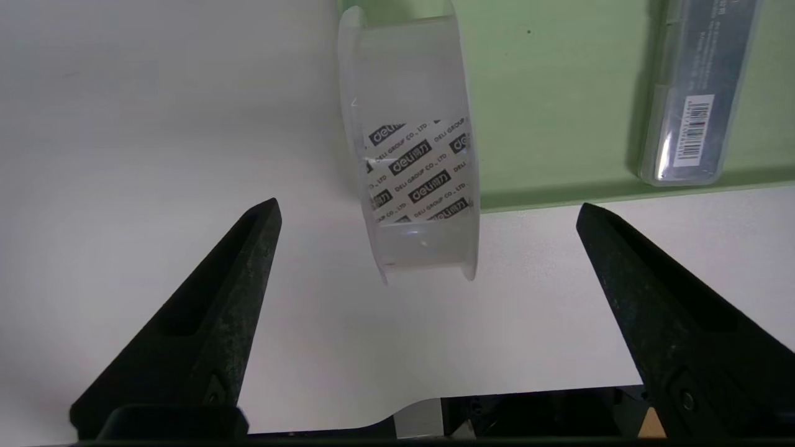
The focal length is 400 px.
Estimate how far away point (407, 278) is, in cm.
24.4
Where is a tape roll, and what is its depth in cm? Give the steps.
Position in the image: (401, 63)
Edges: (351, 152), (471, 134)
Size in the image = sqrt((471 - 351)^2 + (152 - 134)^2) = 121 px
Physical size ≈ 3.5 cm
Depth = focal length * physical size / size in the image = 400 * 3.5 / 121 = 11.6 cm
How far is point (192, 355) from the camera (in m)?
0.070
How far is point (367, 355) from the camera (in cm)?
26.8
